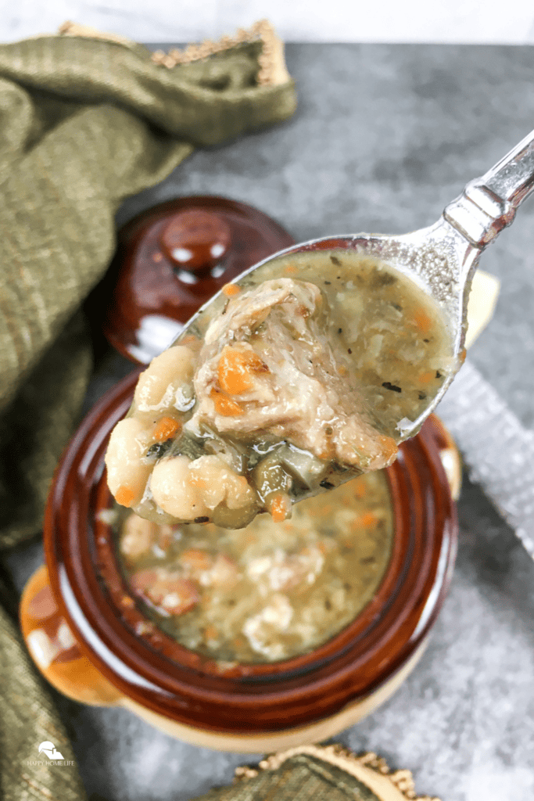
Input: Check: the crock lid nearer than 20 centimetres to camera? Yes or no?
Output: No.
Input: Check: the brown ceramic crock at x=197, y=687 nearer than 15 centimetres to camera? Yes or no?
Output: No.
Input: Check: the surface at x=166, y=275 nearer than 30 centimetres to camera? Yes or no?
Output: No.
Input: Check: the surface at x=232, y=432 nearer than 10 centimetres to camera? Yes or no?
Output: No.
Input: Check: the surface at x=153, y=673 nearer than 80 centimetres to camera? Yes or no?
Output: Yes.
Input: Check: the surface at x=511, y=9 nearer than 35 centimetres to camera? Yes or no?
Output: No.
